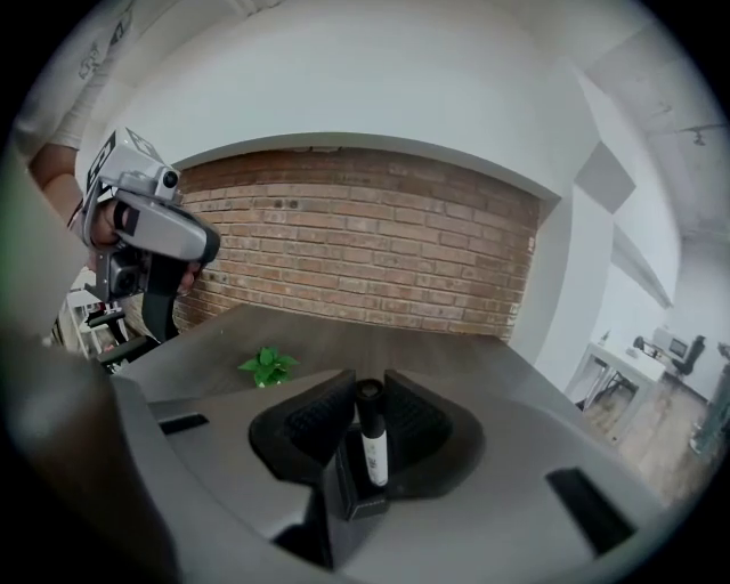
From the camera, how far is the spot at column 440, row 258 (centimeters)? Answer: 63.8 cm
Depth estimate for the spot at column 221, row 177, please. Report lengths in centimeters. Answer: 60.0 cm
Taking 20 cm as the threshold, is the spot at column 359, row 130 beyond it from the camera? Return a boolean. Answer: True
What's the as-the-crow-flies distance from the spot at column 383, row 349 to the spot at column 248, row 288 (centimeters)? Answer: 66.7 cm
